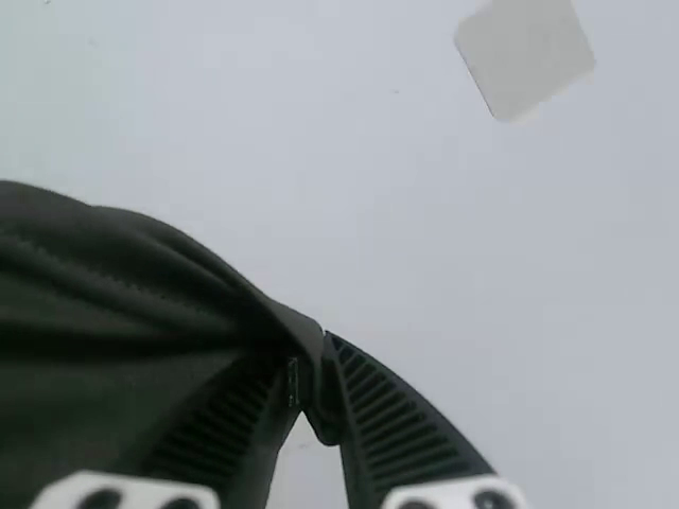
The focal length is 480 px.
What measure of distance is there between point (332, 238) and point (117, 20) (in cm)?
16.2

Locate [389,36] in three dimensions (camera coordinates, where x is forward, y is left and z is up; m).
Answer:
(0.260, -0.022, 0.119)

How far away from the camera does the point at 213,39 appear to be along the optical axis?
9.91 inches

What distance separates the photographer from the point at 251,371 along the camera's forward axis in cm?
10.9

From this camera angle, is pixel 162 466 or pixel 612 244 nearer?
pixel 162 466

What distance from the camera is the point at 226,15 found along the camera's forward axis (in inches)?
9.80

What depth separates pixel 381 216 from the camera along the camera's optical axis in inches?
11.44

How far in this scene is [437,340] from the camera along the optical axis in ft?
1.043

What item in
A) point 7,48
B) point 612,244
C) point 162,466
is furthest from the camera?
point 612,244

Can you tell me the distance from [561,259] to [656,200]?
0.062 metres

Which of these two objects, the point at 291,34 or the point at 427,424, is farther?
the point at 291,34

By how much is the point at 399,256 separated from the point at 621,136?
145 millimetres

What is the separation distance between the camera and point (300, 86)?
26.3 centimetres

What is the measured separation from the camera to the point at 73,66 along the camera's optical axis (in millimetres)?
255

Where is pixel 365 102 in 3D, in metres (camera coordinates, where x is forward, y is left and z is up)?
(0.269, -0.009, 0.086)

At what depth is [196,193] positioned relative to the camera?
0.281m

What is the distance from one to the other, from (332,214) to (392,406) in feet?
0.654

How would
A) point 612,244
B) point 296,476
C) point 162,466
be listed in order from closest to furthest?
point 162,466 < point 612,244 < point 296,476

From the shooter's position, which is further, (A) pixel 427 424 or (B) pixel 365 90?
(B) pixel 365 90

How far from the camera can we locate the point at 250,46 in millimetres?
255

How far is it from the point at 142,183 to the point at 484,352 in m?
0.239

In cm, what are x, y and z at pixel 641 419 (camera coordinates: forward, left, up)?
(33.3, -20.2, -11.4)

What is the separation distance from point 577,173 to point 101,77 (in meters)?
0.273
